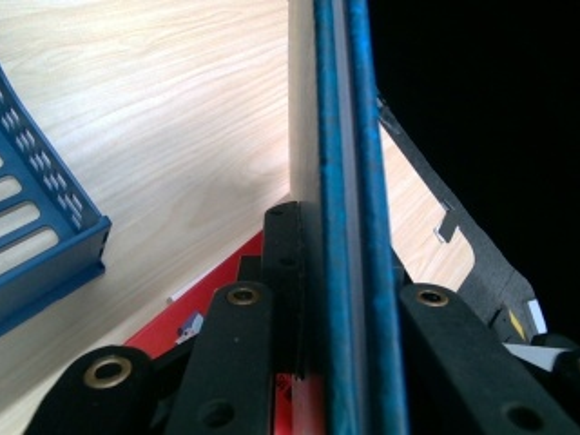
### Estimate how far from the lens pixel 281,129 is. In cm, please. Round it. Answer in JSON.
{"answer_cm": 43}

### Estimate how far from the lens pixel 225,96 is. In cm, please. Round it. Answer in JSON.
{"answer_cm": 41}

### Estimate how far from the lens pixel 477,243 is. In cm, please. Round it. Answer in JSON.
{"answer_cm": 145}

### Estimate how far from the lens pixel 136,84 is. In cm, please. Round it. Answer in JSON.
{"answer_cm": 37}

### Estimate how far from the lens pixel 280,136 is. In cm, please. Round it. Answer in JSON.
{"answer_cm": 43}

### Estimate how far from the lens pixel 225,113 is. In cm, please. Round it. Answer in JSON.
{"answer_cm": 41}

